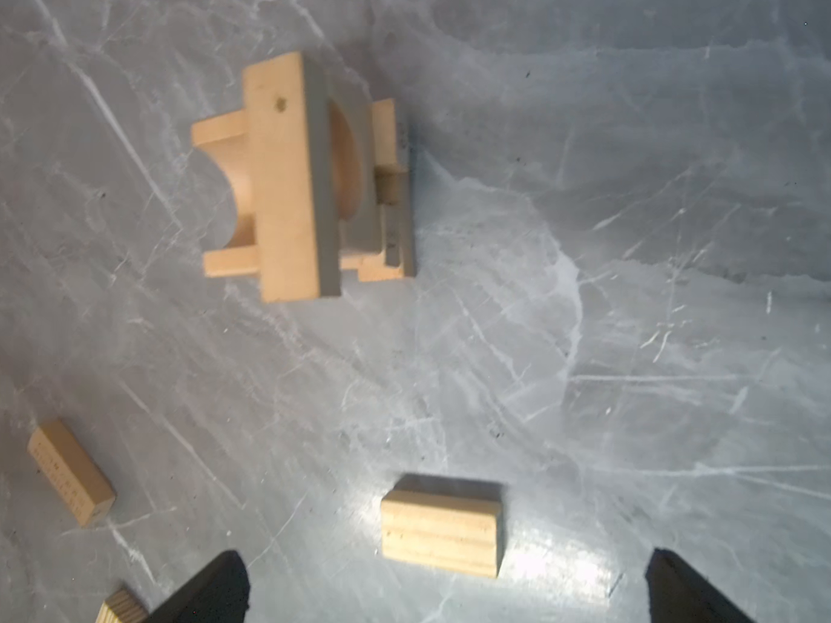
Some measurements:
Moving straight along its axis, the tool tip reaches the level of the block at (81, 485) after 0.153 metres.
The side-to-side move that centers the gripper on the block at (81, 485) is 0.252 metres left.
